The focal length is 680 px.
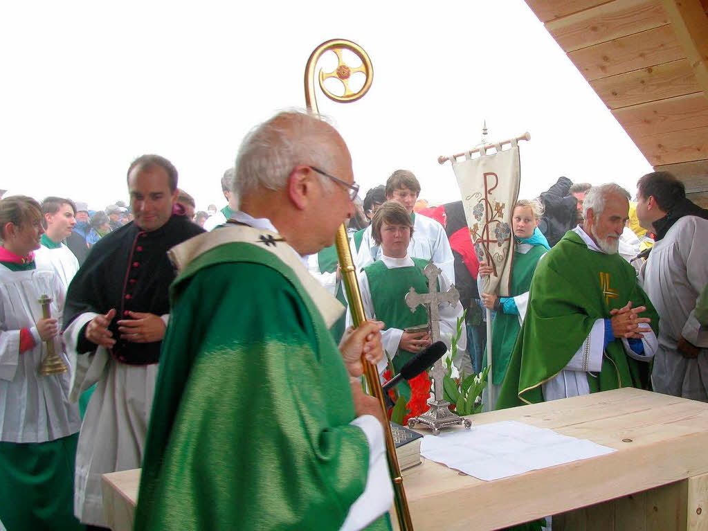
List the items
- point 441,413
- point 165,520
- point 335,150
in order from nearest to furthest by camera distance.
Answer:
point 165,520
point 335,150
point 441,413

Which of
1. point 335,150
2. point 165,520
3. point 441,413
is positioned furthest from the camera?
point 441,413

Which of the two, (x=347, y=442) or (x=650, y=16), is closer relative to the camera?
(x=347, y=442)

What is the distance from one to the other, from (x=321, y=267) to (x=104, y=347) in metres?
2.82

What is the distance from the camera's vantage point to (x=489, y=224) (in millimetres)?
4735

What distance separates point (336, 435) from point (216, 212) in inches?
192

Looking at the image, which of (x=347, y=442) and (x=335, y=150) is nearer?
(x=347, y=442)

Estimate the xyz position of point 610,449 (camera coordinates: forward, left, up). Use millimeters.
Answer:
(2313, -867, -623)

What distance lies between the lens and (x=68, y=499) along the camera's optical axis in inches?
147

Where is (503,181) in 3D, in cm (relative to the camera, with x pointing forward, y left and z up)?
(463, -101, 57)

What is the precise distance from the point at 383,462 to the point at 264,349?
0.36 m

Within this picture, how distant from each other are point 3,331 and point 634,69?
3.92 metres

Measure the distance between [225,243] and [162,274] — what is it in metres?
1.61

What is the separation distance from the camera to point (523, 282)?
5.24 meters

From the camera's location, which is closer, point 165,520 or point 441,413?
point 165,520

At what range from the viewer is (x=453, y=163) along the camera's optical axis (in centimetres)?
489

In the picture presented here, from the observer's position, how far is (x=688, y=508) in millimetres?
2452

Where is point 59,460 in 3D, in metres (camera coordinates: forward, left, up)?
(3.69, 1.59, -1.05)

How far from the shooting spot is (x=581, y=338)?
371 cm

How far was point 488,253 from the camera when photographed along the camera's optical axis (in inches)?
189

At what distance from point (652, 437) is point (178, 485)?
1.88 m

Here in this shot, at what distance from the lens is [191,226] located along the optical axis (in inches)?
116

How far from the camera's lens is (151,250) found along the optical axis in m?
2.88
